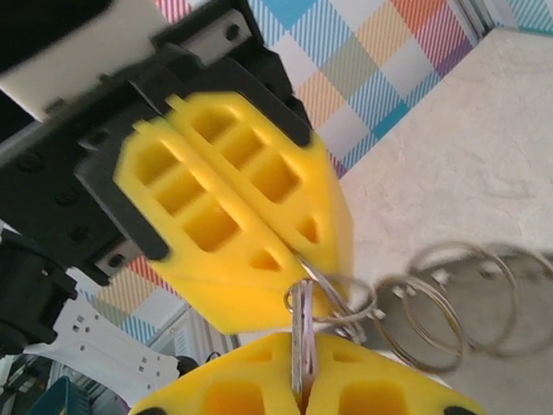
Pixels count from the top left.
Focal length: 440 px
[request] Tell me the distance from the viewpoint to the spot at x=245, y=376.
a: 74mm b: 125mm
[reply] a
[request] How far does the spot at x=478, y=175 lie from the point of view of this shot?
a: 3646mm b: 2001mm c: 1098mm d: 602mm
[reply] d
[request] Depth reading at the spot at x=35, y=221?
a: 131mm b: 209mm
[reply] a
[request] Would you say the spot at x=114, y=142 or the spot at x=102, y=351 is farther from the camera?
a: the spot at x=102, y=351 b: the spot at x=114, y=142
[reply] a
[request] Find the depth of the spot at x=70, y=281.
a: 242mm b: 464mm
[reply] b
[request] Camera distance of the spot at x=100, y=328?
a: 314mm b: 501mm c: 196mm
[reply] b
